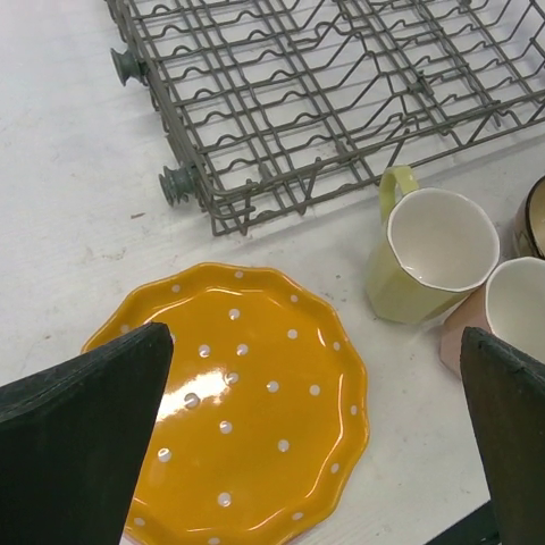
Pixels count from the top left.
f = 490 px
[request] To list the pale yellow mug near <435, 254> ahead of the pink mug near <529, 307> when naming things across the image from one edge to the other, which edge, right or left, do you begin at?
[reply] Left.
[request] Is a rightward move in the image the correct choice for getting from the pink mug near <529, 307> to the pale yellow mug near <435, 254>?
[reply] No.
